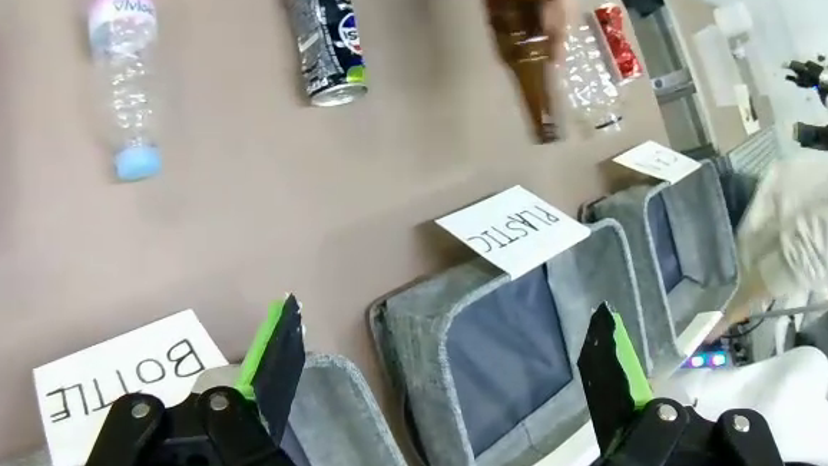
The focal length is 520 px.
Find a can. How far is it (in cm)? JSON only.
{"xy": [324, 20], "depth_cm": 42.7}
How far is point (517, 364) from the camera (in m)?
0.529
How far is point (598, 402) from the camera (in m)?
0.121
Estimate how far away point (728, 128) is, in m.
1.606
